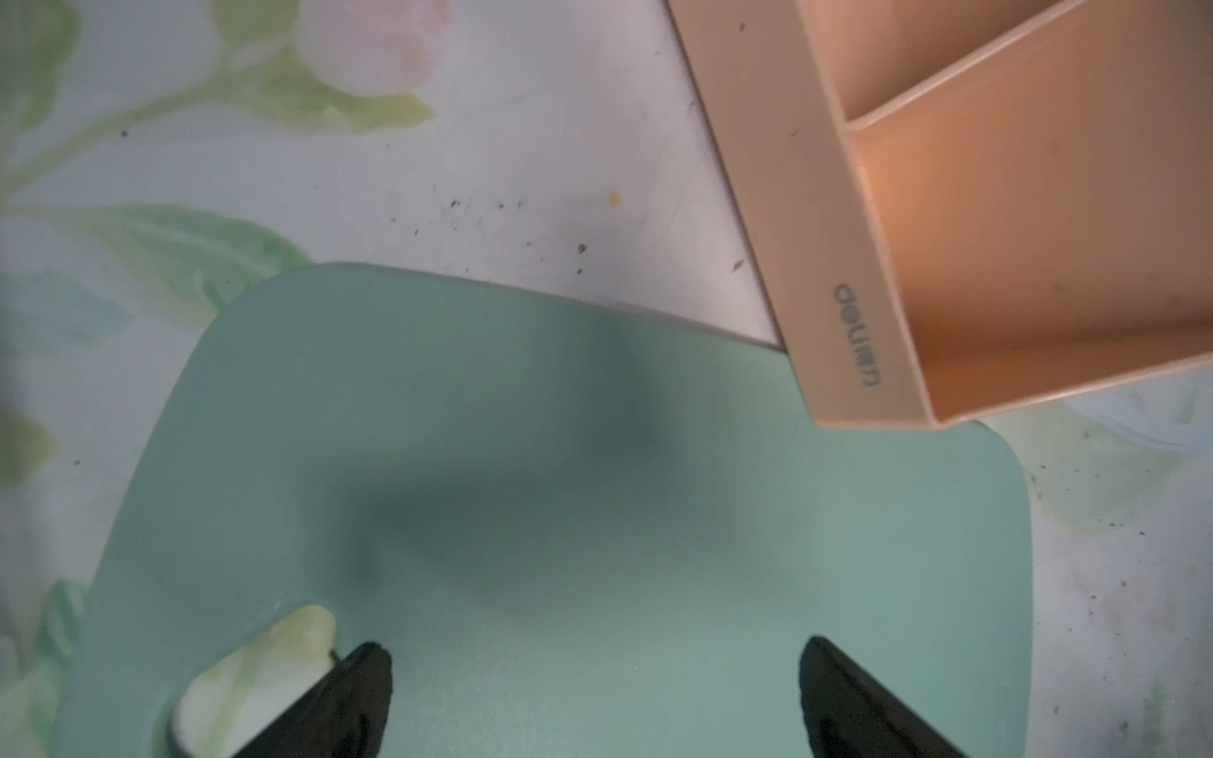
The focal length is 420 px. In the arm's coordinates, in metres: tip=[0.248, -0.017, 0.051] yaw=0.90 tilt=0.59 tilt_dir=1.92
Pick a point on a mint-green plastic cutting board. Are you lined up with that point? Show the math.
Mint-green plastic cutting board: at (558, 496)
Where the gripper would land: (552, 565)
Error right in the picture ≈ 0.002 m
Error up in the picture ≈ 0.020 m
Picture right, in the arm's axes = (cos(yaw), sin(yaw)) = (cos(0.90), sin(0.90)) = (0.622, 0.783)
Picture up, in the arm's axes = (-sin(yaw), cos(yaw)) = (-0.783, 0.622)
Move = error right × picture right + error up × picture up = 0.002 × (0.622, 0.783) + 0.020 × (-0.783, 0.622) = (-0.014, 0.014) m
New position = tip + move = (0.248, -0.017) + (-0.014, 0.014) = (0.234, -0.003) m
Length of the move = √((-0.014)² + 0.014²) = 0.01980 m
Lined up (within 0.02 m)? 0.01980 < 0.02, so yes
